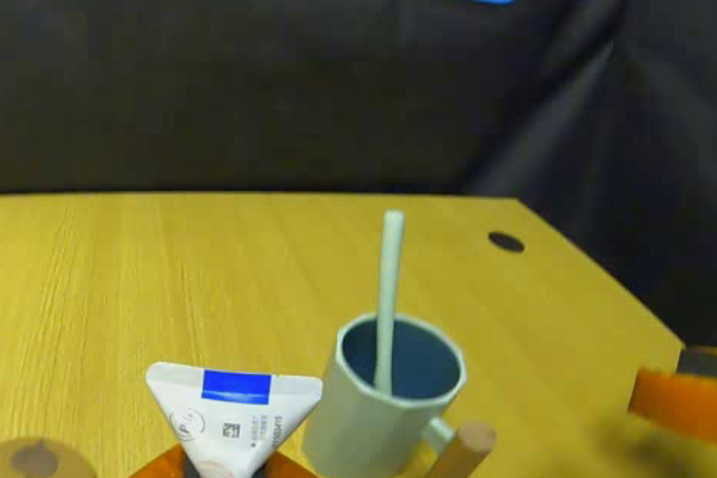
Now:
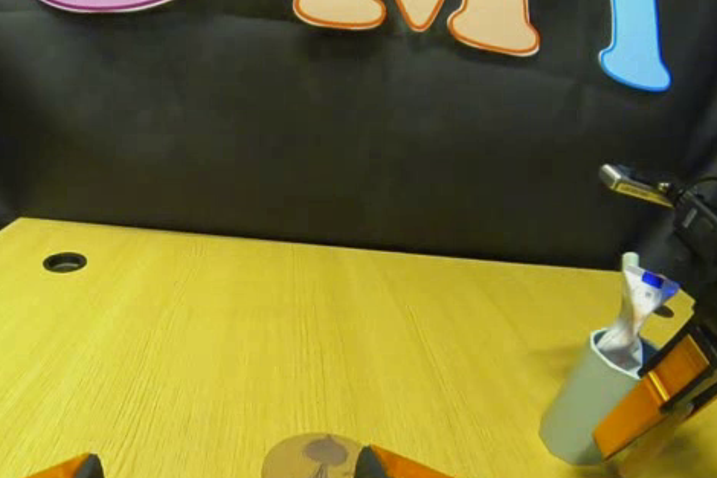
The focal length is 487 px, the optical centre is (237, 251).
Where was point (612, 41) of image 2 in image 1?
out of view
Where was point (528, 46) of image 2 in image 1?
out of view
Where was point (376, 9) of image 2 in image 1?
out of view
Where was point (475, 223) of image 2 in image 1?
[276, 157]
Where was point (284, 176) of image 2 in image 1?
[46, 126]
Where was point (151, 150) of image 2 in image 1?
out of view
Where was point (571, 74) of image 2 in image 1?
out of view
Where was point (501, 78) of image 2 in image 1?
out of view
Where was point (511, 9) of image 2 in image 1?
out of view
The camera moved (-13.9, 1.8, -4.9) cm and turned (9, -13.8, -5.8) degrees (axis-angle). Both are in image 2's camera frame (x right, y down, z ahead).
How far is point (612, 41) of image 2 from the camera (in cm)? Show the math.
In image 1: out of view, so can't triangulate
Estimated depth ≈ 49.2 cm
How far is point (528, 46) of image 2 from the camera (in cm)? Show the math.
In image 1: out of view, so can't triangulate
Estimated depth ≈ 51.7 cm
